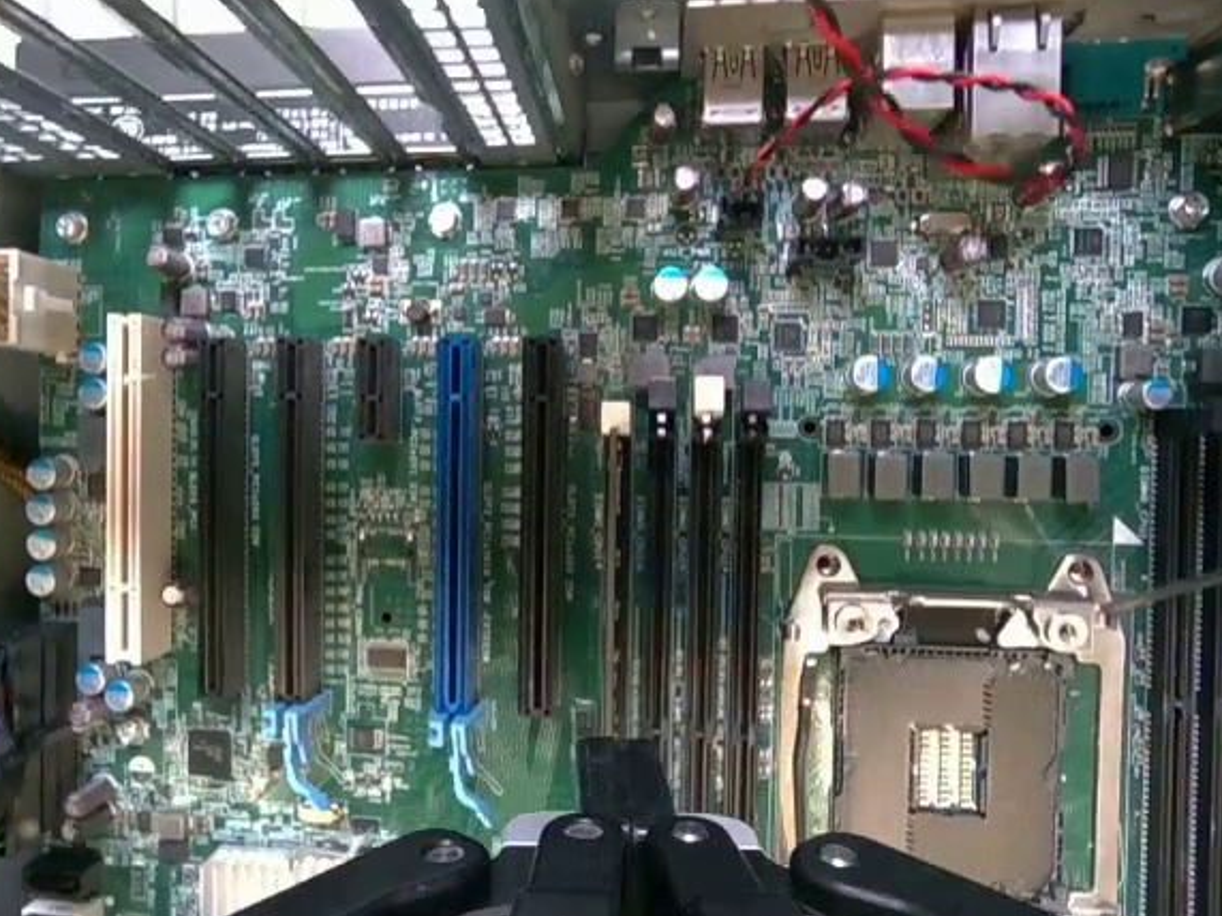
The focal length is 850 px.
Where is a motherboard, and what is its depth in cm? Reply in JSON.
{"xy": [459, 469], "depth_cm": 20.1}
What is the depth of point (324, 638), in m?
0.215
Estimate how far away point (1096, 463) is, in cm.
18.6
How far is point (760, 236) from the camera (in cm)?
20.1
